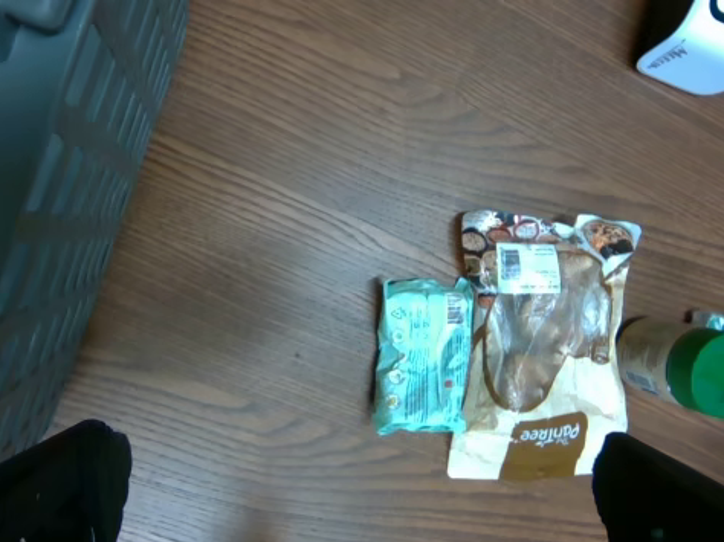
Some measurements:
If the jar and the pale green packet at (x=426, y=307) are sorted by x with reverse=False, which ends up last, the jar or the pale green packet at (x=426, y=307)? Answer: The jar
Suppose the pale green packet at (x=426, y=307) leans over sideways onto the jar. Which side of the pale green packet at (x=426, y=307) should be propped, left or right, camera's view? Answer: Right
